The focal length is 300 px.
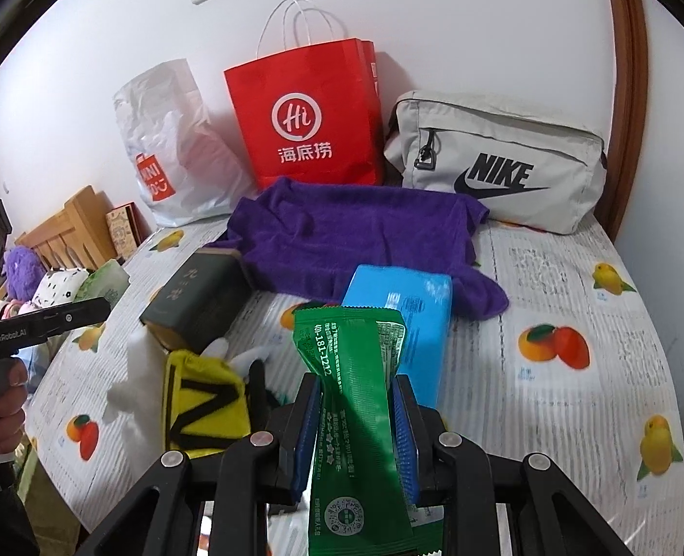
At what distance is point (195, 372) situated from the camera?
8.55 inches

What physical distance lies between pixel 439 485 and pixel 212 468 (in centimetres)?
6.0

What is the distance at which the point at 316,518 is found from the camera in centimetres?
8.2

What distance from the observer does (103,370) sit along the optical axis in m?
0.297

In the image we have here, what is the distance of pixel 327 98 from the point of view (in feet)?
1.311

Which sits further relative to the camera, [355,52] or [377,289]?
[355,52]

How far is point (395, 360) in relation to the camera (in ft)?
0.406

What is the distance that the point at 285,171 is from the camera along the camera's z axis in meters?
0.505

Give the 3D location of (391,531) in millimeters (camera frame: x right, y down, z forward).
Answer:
(16, 88, 75)

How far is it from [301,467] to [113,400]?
0.252 meters

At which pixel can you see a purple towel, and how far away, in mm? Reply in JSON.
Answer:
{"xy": [350, 233], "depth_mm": 416}

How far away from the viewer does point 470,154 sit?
0.365 meters

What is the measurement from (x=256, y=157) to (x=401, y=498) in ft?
1.778

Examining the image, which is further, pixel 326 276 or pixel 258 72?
pixel 258 72

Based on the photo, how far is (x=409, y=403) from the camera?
89 millimetres

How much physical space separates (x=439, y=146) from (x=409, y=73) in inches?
7.43

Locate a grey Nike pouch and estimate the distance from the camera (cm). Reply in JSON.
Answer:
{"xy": [495, 166], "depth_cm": 35.7}

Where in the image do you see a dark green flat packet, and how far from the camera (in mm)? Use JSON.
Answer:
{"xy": [350, 335], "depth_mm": 127}

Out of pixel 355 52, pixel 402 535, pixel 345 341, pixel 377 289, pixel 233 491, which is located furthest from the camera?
pixel 355 52

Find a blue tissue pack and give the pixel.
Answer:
[408, 310]

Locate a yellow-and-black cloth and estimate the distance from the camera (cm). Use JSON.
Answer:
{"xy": [204, 407], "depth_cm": 19.9}

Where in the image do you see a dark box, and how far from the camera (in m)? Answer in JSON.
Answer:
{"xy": [200, 296], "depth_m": 0.278}

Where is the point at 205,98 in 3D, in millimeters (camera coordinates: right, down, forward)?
(-304, -405, 527)
